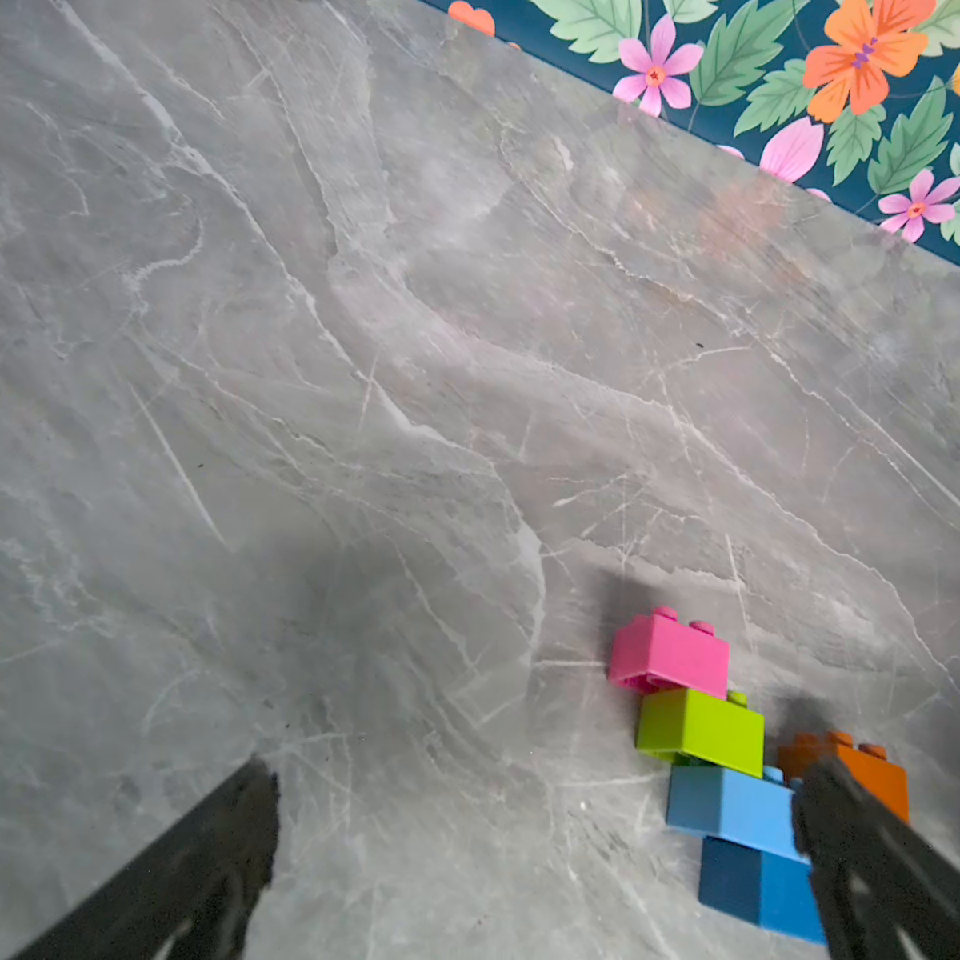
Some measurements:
The depth of the dark blue brick at [729, 882] is 7.1 in.
Along the tool axis, the longer light-blue brick at [729, 806] sits beyond the tool tip by 1.9 in.
In the photo, the dark blue brick at [729, 882] is found to the right of the gripper.
In the wrist camera view, aligning the jaws with the longer light-blue brick at [729, 806] takes a move of 2.3 in to the right and 3.0 in down.
Viewed through the wrist-mounted camera, the dark blue brick at [729, 882] is displaced vertically from the gripper's boresight by 4.1 in down.
